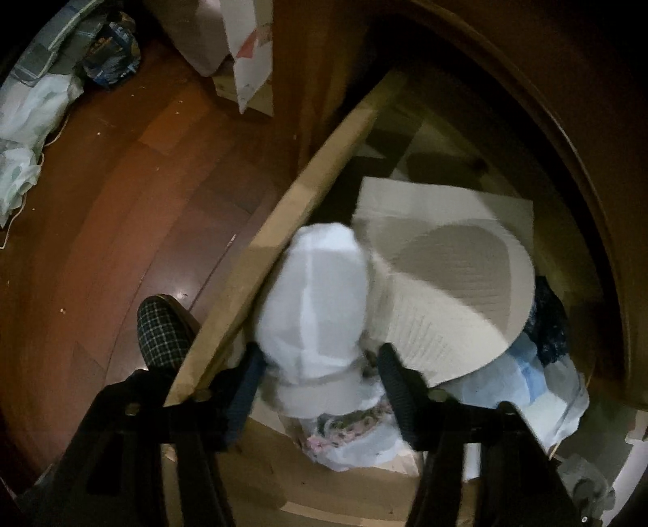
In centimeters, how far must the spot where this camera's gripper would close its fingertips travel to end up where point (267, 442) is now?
8.7

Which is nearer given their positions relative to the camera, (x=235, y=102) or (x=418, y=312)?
(x=418, y=312)

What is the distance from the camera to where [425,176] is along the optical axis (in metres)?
0.167

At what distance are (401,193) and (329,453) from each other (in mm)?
150

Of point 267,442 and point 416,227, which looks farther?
point 267,442

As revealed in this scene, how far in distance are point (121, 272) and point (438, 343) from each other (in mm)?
528

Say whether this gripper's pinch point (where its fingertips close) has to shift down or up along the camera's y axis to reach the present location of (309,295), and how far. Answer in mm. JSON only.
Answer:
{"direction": "up", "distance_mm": 29}

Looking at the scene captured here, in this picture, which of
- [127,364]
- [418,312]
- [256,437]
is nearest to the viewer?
[418,312]

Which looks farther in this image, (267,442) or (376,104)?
(267,442)

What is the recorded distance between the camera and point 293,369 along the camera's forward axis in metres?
0.101

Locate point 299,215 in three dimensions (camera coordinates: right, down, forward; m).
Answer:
(-0.007, -0.023, 0.086)

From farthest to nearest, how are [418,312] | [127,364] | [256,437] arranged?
[127,364]
[256,437]
[418,312]

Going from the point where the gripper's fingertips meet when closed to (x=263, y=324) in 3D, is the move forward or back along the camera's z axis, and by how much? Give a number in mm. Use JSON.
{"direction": "back", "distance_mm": 32}

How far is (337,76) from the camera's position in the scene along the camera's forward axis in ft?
0.254

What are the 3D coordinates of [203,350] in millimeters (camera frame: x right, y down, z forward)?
(-43, 26, 83)

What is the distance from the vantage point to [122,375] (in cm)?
37.5

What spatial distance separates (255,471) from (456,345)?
13.6 cm

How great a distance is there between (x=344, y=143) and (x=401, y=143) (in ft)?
0.339

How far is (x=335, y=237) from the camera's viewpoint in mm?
93

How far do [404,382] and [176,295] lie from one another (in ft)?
1.401

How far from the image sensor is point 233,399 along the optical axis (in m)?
0.077

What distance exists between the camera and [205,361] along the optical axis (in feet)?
0.272

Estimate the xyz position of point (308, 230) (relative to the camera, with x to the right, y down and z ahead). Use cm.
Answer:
(-0.5, -1.9, 9.3)

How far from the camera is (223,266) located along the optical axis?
41.1 cm

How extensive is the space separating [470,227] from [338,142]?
7.5cm

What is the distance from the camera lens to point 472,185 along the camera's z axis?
17.1 centimetres

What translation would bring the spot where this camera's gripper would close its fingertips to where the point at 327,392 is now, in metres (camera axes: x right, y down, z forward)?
(0.003, 0.016, -0.026)
